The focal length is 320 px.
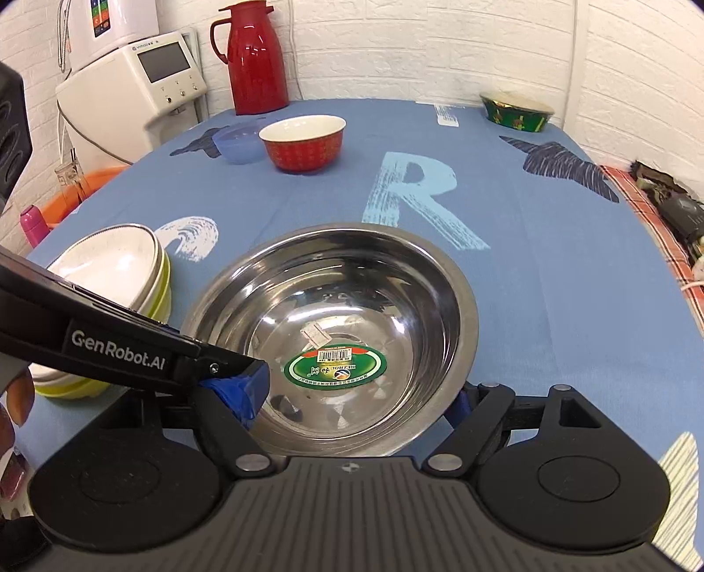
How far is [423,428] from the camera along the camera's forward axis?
0.310ft

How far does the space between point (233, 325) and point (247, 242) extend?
0.478 ft

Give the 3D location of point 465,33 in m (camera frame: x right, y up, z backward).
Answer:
(0.255, 0.572, -0.544)

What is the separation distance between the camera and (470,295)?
13.0 cm

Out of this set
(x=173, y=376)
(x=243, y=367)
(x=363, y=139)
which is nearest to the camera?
(x=173, y=376)

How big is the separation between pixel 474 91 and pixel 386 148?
1.327 feet

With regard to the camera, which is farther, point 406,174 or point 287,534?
point 406,174

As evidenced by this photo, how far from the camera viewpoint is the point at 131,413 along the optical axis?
72 millimetres

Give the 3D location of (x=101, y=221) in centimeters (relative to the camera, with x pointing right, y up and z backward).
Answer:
(-35.9, 9.3, -36.3)

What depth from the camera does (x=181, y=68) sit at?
647mm

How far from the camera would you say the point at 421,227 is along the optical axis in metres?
0.295

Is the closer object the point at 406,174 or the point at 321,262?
the point at 321,262

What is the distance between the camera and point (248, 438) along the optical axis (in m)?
0.064

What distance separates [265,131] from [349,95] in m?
0.455

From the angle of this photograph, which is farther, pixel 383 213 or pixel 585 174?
pixel 585 174

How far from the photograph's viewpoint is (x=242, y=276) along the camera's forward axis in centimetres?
17.1

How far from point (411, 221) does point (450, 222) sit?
0.124 feet

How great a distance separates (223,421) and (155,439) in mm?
18

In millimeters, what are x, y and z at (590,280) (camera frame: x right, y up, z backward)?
(210, 6, -235)

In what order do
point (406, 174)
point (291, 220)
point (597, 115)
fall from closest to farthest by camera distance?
1. point (291, 220)
2. point (406, 174)
3. point (597, 115)

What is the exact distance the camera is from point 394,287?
17.0 cm

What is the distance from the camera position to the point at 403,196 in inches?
13.37

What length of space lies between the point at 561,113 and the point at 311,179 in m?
0.668
